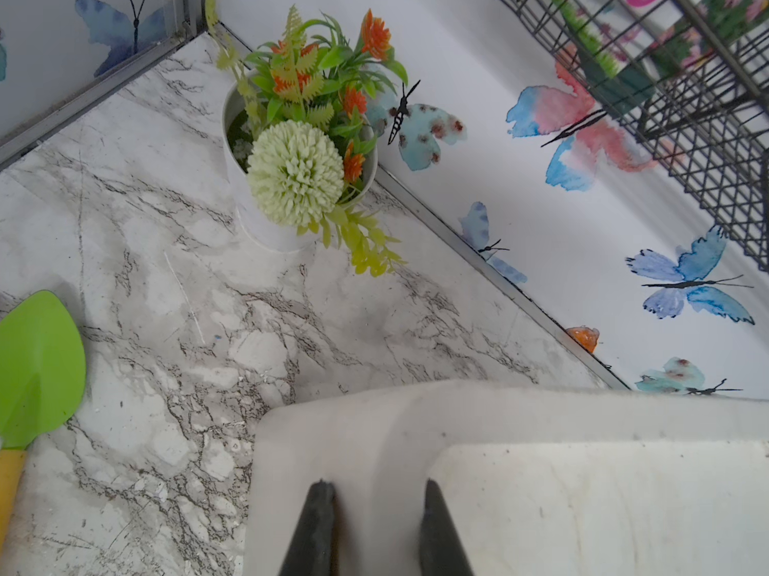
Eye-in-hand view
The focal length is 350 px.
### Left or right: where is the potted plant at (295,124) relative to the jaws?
left

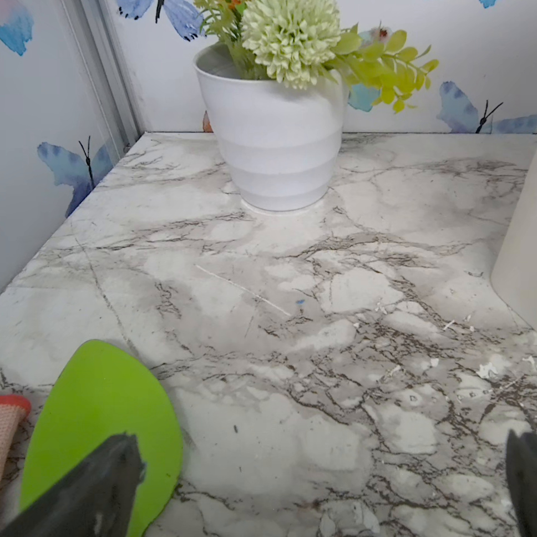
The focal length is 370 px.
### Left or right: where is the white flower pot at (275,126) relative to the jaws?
left

